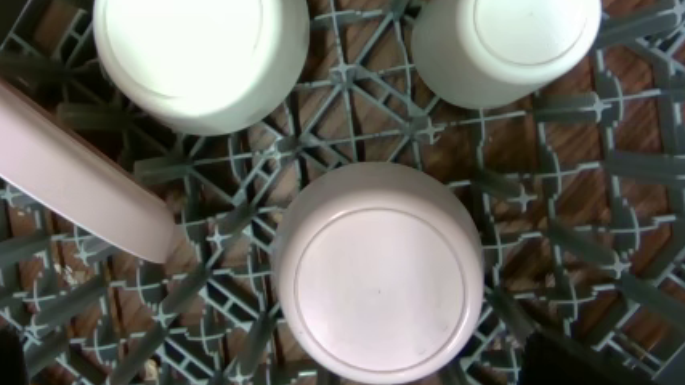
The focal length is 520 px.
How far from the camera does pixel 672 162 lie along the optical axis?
0.309 meters

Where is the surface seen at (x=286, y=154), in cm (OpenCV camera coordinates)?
(-3.7, -2.4, 33.2)

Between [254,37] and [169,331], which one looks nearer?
[254,37]

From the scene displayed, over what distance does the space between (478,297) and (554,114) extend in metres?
0.121

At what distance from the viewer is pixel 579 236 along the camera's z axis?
0.319m

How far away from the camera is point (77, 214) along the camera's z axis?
0.175m

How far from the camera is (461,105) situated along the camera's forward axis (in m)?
0.299

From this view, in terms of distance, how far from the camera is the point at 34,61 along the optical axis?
0.310 metres

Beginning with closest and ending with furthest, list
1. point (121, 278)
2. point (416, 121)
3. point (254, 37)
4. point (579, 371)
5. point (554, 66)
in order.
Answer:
point (579, 371)
point (554, 66)
point (254, 37)
point (416, 121)
point (121, 278)

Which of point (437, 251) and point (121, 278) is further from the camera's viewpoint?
point (121, 278)

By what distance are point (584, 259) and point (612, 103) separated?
8.9 cm

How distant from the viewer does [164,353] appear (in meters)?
0.351

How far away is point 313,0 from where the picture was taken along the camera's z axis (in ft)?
1.060

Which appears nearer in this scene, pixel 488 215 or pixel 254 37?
pixel 254 37

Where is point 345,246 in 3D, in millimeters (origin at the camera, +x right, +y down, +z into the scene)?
(1, 25, 252)

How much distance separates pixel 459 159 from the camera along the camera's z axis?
1.112ft

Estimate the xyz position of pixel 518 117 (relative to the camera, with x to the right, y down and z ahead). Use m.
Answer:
(0.107, -0.046, 0.334)

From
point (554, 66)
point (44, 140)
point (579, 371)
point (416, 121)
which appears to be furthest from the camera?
point (416, 121)

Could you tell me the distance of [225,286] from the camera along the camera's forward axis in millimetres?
348

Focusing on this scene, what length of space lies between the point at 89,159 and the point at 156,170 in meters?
0.137

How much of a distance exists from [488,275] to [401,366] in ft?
0.366

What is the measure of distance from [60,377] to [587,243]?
36.1 centimetres

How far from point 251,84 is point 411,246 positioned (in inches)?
4.31
